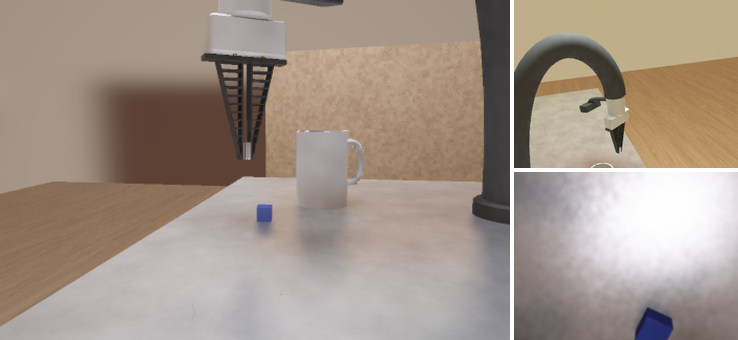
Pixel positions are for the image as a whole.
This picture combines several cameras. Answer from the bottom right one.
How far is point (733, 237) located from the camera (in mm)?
226

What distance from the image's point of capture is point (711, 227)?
0.740 ft

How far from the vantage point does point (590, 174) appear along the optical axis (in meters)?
0.22

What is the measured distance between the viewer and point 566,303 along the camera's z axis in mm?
240

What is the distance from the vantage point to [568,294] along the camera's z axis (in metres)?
0.24

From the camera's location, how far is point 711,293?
0.23m
